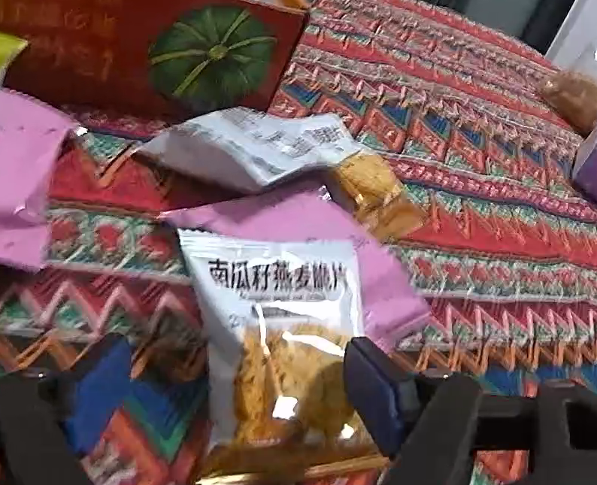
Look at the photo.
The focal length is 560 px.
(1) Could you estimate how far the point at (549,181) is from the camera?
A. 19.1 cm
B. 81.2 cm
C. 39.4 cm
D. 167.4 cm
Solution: C. 39.4 cm
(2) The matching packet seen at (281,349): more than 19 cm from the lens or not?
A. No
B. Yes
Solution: A. No
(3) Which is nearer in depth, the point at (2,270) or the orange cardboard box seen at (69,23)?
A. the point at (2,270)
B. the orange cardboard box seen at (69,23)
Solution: A. the point at (2,270)
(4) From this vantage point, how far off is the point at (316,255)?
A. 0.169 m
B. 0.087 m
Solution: A. 0.169 m
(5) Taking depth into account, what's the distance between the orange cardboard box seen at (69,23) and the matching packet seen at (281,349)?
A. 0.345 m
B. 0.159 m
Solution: B. 0.159 m
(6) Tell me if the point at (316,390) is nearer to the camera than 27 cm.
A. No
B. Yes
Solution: B. Yes
